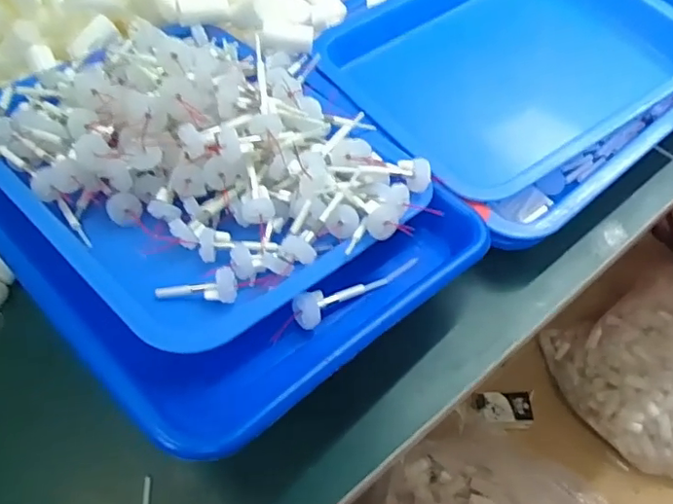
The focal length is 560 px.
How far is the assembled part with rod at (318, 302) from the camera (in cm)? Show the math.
Edges: (300, 327), (414, 259)
Real size ≈ 8.5 cm
Size in pixels = √((414 - 300)² + (327 - 259)²) = 133 px
Distance = focal length × real size / size in pixels = 560 × 8.5 / 133 = 35.8 cm
